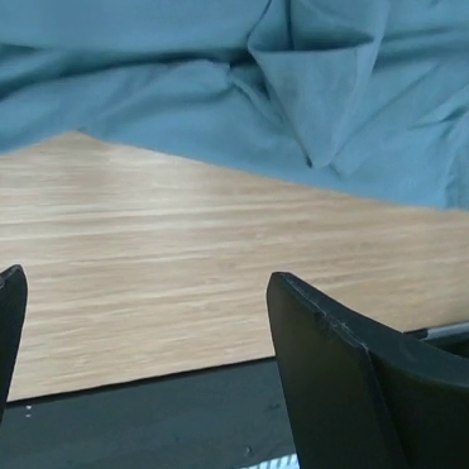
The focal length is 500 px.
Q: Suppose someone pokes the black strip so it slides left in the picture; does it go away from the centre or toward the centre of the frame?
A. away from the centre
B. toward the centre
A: A
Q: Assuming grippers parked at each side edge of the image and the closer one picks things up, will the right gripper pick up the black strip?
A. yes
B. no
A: B
